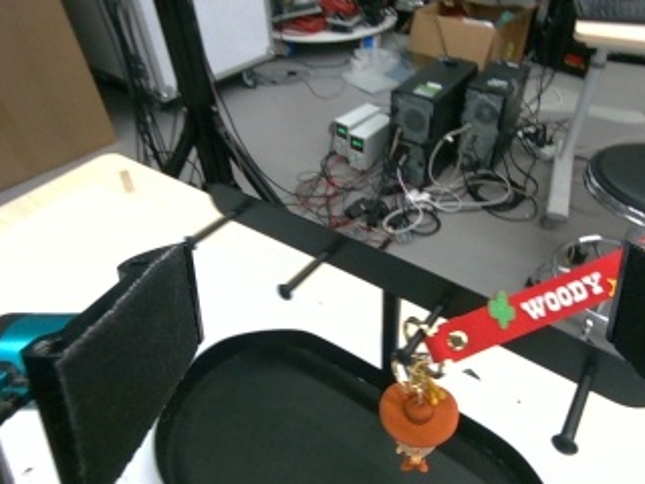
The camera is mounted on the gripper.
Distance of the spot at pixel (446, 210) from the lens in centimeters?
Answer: Close to 151.2 cm.
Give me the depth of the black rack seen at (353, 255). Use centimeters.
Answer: Looks like 22.2 cm.
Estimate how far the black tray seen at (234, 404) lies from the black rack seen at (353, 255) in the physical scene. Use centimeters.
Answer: Estimated: 21.0 cm.
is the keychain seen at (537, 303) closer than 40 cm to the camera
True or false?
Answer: true
